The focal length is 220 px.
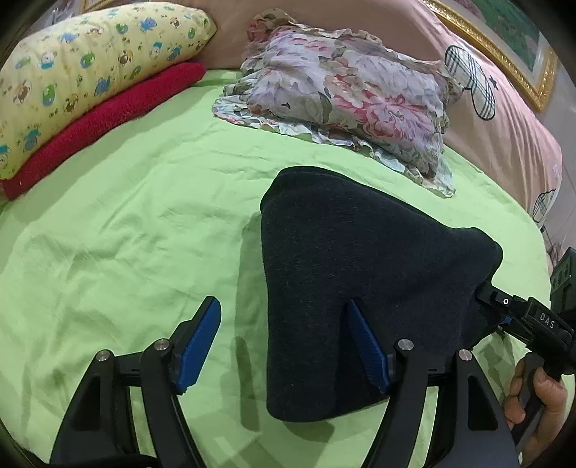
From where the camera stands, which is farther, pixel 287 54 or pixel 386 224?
pixel 287 54

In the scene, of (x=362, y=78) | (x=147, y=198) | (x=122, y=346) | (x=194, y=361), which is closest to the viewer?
(x=194, y=361)

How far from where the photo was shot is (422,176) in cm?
33.6

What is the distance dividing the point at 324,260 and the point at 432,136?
0.378 metres

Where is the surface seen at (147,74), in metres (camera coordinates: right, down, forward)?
(-0.252, -0.309, 0.260)

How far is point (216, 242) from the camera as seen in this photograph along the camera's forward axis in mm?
175

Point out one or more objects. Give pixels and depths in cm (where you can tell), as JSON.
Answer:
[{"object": "floral pillow", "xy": [345, 97], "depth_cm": 29.2}, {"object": "dark pants", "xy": [359, 273], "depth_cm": 12.1}, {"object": "red towel", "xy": [101, 122]}, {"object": "green bedsheet", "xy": [126, 234], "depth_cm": 15.6}, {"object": "yellow patterned pillow", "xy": [90, 71]}, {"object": "pink headboard cushion", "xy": [496, 118]}]

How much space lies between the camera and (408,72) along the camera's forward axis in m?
0.266

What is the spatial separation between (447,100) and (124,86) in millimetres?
625

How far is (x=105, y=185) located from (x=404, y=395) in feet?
0.939

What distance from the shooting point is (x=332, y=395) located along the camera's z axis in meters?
0.084

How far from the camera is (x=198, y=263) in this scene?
16.1 cm

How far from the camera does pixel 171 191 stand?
0.195 meters

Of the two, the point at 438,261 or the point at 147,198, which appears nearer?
the point at 438,261

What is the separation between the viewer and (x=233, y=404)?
109 mm

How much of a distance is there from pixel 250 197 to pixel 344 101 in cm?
23.6

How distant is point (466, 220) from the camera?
0.304 meters

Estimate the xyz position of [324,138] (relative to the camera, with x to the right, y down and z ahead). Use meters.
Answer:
(0.066, -0.167, 0.325)
